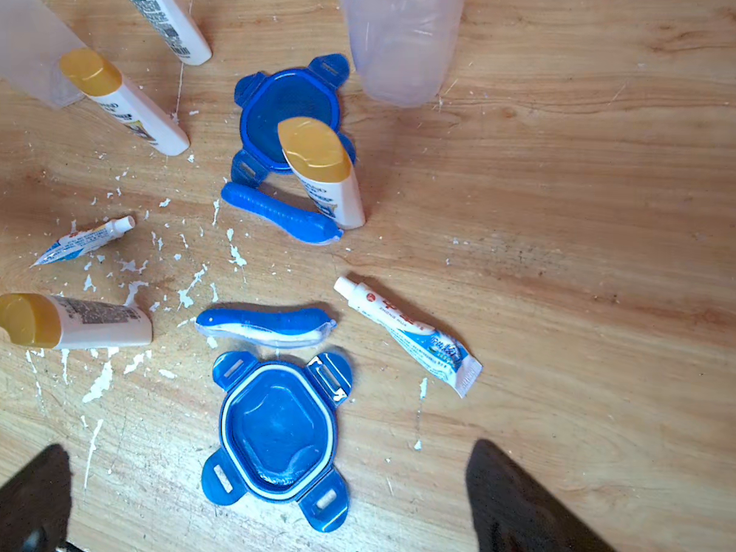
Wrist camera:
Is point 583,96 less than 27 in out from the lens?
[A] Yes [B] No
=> [A] Yes
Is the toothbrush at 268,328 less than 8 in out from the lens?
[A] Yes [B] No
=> [B] No
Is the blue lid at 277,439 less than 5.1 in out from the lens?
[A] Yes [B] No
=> [B] No
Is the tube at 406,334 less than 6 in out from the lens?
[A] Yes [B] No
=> [B] No
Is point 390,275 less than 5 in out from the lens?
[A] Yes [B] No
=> [B] No
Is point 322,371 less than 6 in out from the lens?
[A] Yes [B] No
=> [B] No
